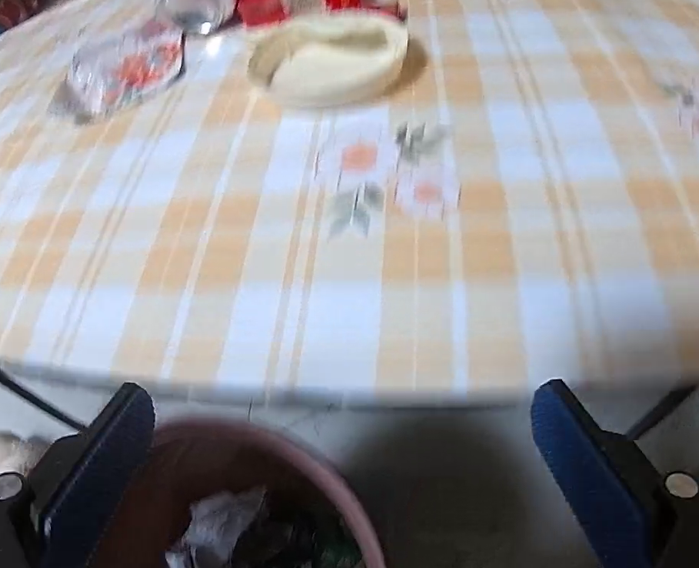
Comparing how far the shiny wrapper at (x=125, y=71) and the cream paper dish at (x=333, y=60) are from the camera, the farther is the shiny wrapper.
Comparing how far the table at (x=267, y=186) and the brown round bin at (x=367, y=533) are from the camera, the farther is the brown round bin.
Comparing how far pixel (x=32, y=197) and pixel (x=178, y=379) are from the camera, the farther is pixel (x=32, y=197).
Comparing how far pixel (x=419, y=373) and pixel (x=434, y=47) are from the camera, the farther is pixel (x=434, y=47).
Comparing how far pixel (x=474, y=61) and pixel (x=468, y=426) are from the camera, the farther is pixel (x=468, y=426).
